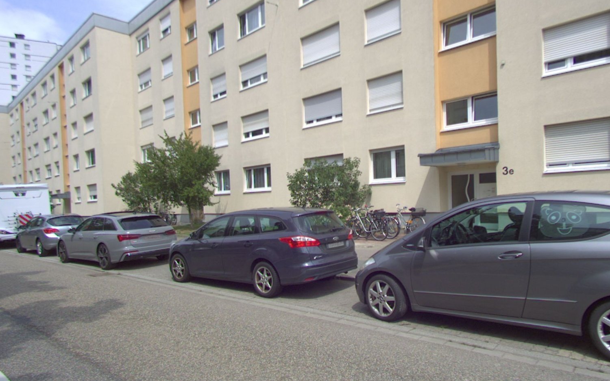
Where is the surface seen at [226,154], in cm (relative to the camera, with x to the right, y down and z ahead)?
(-455, -203, 2390)

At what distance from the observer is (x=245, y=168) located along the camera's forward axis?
74.7ft

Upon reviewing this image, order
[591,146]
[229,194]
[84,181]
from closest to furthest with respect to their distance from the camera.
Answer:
[591,146], [229,194], [84,181]

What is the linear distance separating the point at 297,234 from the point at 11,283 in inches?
284

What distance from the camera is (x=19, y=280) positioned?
978 cm

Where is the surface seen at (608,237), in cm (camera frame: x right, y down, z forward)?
(287, 43, 373)

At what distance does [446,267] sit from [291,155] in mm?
15584

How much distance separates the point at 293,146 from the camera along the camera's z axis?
64.4ft

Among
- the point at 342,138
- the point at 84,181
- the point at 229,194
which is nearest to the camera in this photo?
the point at 342,138

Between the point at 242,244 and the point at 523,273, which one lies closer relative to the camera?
the point at 523,273

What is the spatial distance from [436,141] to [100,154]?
26.8m

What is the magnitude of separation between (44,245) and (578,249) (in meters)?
16.0

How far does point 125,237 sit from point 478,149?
10.2m

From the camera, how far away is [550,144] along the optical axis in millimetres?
11769

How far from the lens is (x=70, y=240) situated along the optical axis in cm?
1227

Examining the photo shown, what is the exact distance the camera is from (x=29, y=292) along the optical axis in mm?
8213

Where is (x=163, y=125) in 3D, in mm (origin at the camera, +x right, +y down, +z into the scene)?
(-10127, -4501, 29695)

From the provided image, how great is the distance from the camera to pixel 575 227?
12.8ft

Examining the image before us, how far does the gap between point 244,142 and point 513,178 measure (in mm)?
14477

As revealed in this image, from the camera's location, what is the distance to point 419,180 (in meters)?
14.7

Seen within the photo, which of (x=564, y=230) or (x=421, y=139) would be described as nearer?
(x=564, y=230)

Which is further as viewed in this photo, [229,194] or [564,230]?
[229,194]

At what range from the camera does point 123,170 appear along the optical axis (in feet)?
108
